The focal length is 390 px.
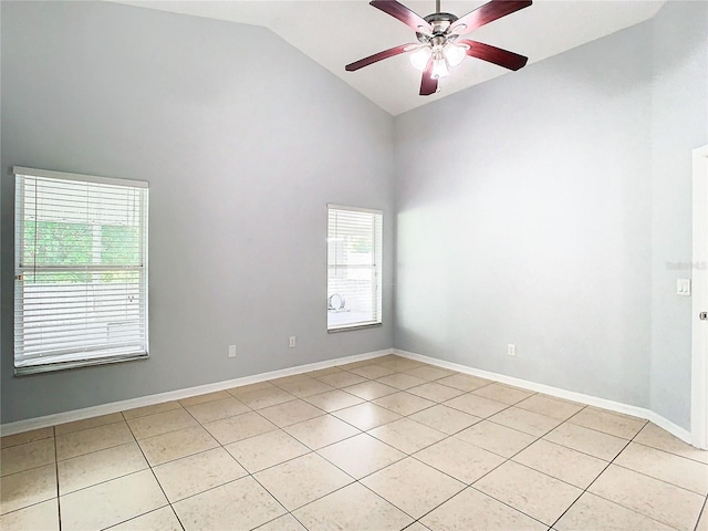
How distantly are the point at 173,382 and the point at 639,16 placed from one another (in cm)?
524

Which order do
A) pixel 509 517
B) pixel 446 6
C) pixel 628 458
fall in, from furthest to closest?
pixel 446 6 → pixel 628 458 → pixel 509 517

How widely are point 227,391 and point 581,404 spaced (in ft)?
11.4

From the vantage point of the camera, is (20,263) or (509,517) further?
(20,263)

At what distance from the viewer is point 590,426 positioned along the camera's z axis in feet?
10.5

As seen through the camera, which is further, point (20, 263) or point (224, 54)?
point (224, 54)

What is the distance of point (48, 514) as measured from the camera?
2.09 metres

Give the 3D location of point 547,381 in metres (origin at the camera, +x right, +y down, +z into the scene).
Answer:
(1.97, 1.18, 4.00)

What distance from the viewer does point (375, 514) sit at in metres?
2.09

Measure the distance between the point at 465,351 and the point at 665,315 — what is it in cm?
206

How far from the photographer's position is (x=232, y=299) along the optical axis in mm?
4113

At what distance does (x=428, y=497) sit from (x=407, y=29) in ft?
13.0

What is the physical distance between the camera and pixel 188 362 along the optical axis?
3.86 metres

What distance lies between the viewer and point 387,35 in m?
3.98

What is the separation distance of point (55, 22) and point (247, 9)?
1.60m

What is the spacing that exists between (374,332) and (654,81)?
3968 mm

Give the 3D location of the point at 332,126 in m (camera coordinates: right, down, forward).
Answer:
(-0.27, -1.74, 4.91)

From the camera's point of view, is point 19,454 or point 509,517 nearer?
point 509,517

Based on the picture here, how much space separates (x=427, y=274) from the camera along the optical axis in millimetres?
5180

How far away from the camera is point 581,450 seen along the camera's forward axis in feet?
9.17

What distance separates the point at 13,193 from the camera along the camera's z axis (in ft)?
9.85

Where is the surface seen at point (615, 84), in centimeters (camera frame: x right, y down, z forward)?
(233, -161, 350)

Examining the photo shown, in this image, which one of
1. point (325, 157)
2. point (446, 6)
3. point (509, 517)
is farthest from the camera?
point (325, 157)
